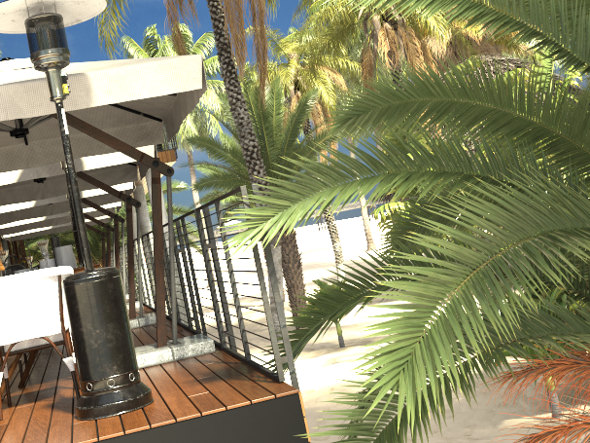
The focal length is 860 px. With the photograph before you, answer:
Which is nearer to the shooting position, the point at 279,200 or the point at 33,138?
the point at 279,200

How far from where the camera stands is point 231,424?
401cm

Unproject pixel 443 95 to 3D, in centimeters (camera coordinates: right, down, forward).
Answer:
(90, -76, 525)

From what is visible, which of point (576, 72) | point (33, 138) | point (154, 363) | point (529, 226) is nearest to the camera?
point (529, 226)

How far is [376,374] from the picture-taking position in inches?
105

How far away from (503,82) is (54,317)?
9.61 ft

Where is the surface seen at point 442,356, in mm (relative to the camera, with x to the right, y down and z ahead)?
(449, 411, 2724)

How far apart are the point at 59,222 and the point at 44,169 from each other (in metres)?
9.13

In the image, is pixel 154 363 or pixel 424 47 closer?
pixel 154 363

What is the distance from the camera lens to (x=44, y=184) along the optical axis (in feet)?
34.3

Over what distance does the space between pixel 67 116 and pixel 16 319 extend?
1.78 meters

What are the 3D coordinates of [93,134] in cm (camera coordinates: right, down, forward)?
(-146, -62, 613)

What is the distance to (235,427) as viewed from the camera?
4008 mm

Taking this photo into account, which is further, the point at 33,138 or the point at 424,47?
the point at 424,47

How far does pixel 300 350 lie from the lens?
15.6 feet

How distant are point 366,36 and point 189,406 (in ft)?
62.5

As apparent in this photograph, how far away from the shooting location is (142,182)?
1064 inches

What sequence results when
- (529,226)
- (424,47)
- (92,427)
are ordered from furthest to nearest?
(424,47), (92,427), (529,226)

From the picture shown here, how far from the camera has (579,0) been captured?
4.56m

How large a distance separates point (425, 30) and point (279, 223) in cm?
2640

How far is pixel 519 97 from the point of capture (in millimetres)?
4990

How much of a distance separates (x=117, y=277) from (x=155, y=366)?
5.14ft

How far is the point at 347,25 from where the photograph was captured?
22141 millimetres
